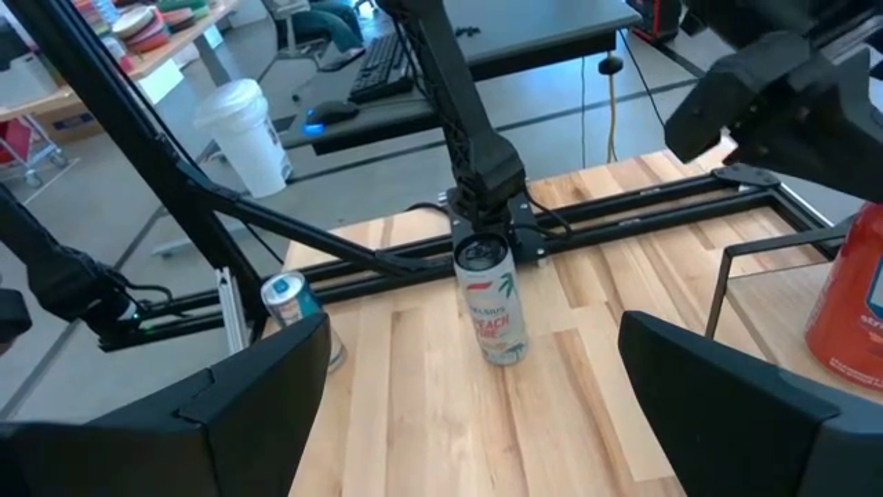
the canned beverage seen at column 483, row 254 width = 5.0 cm
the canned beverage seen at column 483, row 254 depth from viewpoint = 42.6 cm
